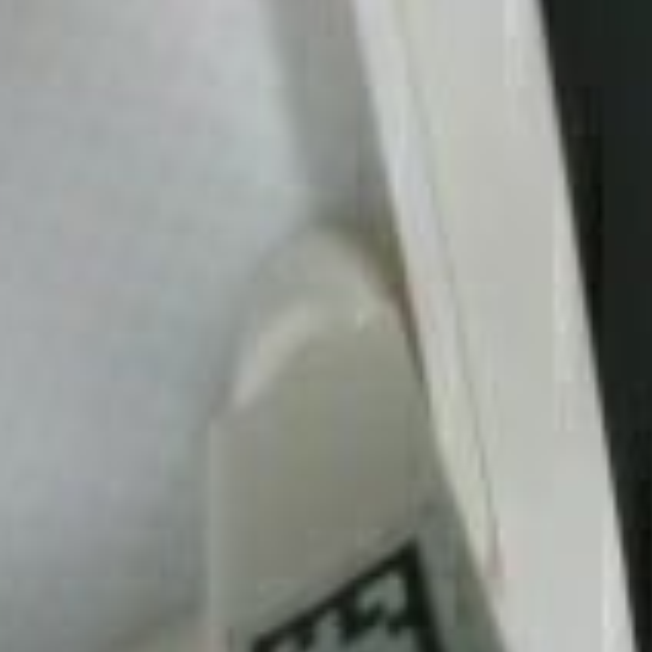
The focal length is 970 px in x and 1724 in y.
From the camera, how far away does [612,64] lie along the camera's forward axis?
181 mm

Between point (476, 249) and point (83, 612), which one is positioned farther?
point (83, 612)

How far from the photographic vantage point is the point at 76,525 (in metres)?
0.19

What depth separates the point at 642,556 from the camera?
0.20m

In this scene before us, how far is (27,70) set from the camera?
0.578ft

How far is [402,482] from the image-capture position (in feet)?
0.39

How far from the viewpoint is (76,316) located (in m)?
0.18

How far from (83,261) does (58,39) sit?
2.3 centimetres

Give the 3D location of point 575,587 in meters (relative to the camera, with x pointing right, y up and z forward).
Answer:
(0.044, -0.026, 0.169)

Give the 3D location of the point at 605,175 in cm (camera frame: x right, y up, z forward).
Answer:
(5.4, 1.6, 18.5)

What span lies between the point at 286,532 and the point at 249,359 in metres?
0.04

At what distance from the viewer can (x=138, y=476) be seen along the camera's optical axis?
7.48 inches

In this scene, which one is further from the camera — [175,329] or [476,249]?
[175,329]

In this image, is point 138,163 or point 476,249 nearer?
point 476,249

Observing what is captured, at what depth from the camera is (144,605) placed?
19.5 cm

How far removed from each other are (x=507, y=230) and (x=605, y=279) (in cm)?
4.0

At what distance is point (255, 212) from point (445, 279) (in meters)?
0.04

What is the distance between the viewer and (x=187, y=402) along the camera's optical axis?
0.19 metres

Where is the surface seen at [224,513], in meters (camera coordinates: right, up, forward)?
(-0.014, -0.014, 0.131)

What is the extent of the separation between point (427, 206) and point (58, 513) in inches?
3.26
